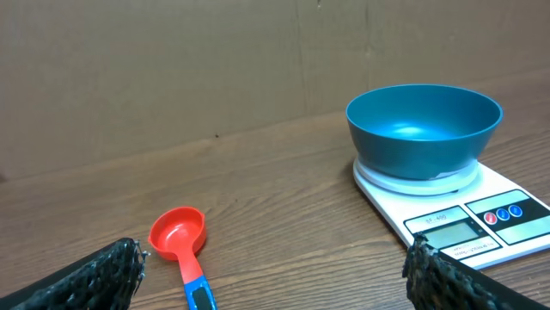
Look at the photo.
In normalised coordinates running from -1 at the left edge to +1 at the right edge, is the white scale located at [477, 219]'s horizontal coordinate positive or negative? positive
Judged from the camera's view, is the sentence 'the red scoop located at [183, 241] is not on the gripper's left' true or false? false
